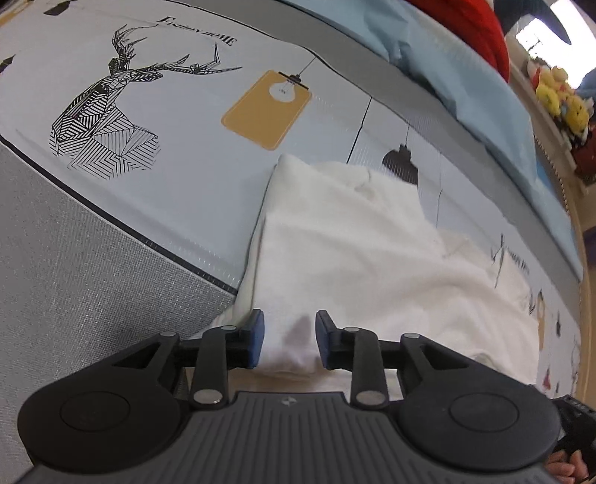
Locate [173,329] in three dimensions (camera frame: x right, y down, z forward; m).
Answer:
(-0.079, 0.053, 0.167)

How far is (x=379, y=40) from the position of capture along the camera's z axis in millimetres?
388

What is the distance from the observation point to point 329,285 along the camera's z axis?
0.608 feet

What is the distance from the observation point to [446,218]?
12.32 inches

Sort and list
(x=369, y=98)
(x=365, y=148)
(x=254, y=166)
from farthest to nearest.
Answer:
(x=369, y=98), (x=365, y=148), (x=254, y=166)

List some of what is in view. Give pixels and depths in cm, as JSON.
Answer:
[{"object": "printed bedsheet", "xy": [178, 156], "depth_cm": 20.3}, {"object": "light blue quilt", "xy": [465, 82], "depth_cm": 40.0}, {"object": "small white garment", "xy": [346, 242], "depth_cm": 19.7}]

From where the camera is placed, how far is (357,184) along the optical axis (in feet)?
0.737

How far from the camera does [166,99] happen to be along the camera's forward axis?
8.38 inches

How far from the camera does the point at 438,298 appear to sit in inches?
8.90

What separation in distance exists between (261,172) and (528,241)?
557 mm

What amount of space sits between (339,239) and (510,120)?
0.544 metres

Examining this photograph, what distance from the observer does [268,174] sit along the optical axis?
230 mm

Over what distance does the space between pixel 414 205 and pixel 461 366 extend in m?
0.216

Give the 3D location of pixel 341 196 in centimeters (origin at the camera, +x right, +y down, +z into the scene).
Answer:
(3.8, -4.1, 20.9)

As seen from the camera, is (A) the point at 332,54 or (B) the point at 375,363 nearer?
(B) the point at 375,363

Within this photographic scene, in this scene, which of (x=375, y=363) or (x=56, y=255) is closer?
(x=375, y=363)

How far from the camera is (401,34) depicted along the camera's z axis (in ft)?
1.201

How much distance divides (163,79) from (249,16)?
20.7 cm
